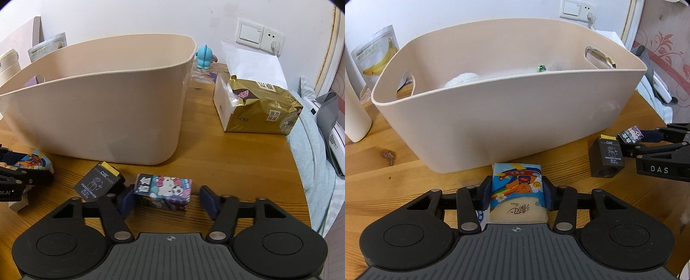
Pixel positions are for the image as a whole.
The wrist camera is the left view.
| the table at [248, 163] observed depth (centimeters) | 19.3 |
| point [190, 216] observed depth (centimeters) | 14.8 |
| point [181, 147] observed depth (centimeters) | 20.8 |
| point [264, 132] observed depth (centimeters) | 22.9 |
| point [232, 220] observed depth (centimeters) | 6.9 |
